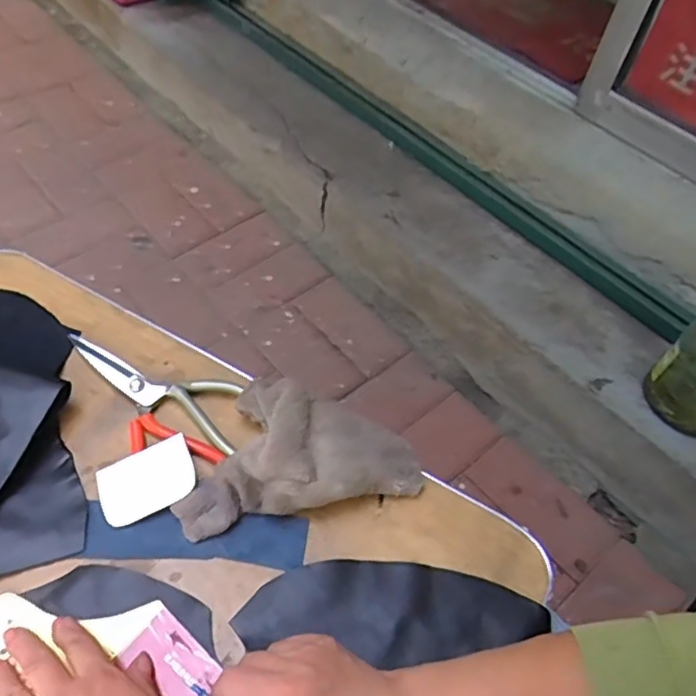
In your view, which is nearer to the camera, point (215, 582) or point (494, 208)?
point (215, 582)

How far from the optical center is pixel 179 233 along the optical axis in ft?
4.645

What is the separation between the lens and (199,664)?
388 mm

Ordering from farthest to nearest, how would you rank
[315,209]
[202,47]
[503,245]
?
[202,47] > [315,209] > [503,245]

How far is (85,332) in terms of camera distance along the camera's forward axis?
0.549m

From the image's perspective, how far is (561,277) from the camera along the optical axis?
3.869 feet

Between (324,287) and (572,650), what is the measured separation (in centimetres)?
105.1

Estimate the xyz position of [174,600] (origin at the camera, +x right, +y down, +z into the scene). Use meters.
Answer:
(-0.119, 0.173, 0.411)

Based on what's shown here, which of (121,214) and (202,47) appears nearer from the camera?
(121,214)

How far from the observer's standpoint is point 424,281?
1227mm

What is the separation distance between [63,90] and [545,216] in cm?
142.0

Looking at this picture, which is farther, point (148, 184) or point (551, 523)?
point (148, 184)

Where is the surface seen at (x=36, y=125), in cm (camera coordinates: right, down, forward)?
(-84.1, -60.2, 161.9)

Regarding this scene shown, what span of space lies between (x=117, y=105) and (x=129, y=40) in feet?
0.626

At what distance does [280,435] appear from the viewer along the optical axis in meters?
0.449

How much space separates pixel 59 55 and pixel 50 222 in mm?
752

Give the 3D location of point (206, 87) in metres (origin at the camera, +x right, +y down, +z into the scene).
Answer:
(-0.364, -0.670, 1.542)

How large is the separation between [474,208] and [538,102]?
26.8 centimetres

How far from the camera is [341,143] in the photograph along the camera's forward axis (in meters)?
1.465

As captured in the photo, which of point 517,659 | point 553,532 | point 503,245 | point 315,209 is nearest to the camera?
point 517,659

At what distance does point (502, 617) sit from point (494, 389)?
78.2 centimetres

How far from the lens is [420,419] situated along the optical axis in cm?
114.2

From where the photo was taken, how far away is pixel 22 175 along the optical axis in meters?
1.493
